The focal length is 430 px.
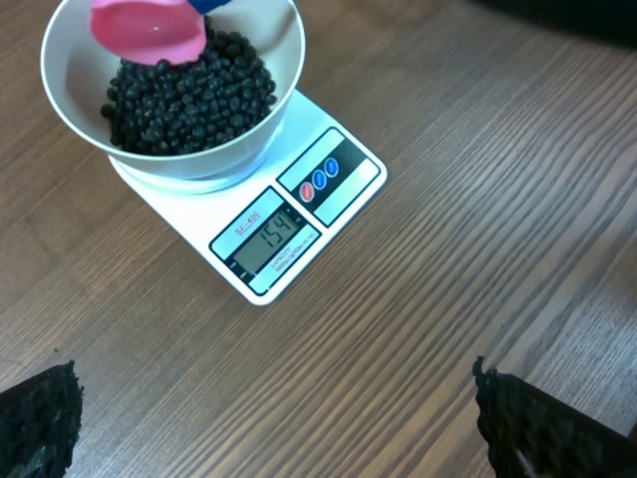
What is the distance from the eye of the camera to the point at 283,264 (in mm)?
317

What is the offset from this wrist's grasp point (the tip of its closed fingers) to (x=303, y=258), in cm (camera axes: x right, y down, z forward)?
(-0.4, -2.0, 22.7)

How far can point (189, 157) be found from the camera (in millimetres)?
243

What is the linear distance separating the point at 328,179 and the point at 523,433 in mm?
268

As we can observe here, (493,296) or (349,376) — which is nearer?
(349,376)

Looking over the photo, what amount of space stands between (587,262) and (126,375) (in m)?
0.37

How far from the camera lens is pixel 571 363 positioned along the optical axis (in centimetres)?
33.3

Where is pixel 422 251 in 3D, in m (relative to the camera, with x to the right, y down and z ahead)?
(0.082, 0.010, 0.348)

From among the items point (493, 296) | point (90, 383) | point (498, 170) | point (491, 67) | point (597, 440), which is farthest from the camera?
point (491, 67)

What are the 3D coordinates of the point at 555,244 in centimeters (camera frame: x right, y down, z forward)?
(19.1, 0.5, 36.0)

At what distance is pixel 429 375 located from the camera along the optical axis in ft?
1.05

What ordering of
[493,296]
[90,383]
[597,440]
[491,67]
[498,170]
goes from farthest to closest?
[491,67] → [498,170] → [493,296] → [90,383] → [597,440]

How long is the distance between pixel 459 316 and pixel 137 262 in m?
0.25

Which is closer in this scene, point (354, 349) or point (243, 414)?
point (243, 414)

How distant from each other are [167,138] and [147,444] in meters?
0.21

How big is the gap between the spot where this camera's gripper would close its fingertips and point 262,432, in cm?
22.9

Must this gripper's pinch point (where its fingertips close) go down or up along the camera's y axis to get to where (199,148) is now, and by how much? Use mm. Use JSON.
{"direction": "up", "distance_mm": 99}

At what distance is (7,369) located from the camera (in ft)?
0.97

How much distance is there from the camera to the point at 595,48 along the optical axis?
1.393ft

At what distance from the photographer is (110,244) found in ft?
1.08

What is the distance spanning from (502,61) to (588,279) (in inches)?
8.26

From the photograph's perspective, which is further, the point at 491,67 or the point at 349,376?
the point at 491,67

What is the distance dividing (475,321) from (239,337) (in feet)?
0.59

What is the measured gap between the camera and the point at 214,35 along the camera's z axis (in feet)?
1.09

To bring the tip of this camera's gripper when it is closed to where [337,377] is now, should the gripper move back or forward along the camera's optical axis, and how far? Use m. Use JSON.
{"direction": "forward", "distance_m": 0.219}

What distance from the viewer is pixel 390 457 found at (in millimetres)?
301

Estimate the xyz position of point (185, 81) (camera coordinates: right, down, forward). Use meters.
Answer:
(-0.097, -0.114, 0.305)
